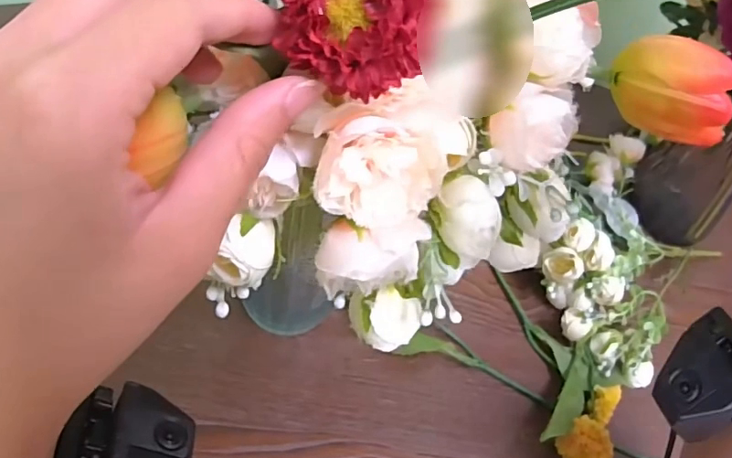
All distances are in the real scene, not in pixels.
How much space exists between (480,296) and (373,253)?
29.3cm

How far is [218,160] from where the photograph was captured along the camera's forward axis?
0.413ft

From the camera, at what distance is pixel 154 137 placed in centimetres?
13.2

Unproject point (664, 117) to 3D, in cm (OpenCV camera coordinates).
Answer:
(10.3, -4.2, 17.3)

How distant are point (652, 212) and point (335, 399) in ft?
1.187

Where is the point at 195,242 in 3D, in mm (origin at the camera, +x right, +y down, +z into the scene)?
(-38, 3, 122)

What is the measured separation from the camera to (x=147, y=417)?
0.167 m

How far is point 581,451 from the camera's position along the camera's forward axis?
1.104 feet

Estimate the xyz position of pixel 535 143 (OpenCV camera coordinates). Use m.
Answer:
(0.056, -0.030, 0.180)

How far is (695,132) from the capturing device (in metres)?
0.177

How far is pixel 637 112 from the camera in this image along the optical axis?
180 millimetres

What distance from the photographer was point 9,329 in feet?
0.295

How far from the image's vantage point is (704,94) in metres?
0.162

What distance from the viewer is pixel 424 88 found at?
0.552 ft
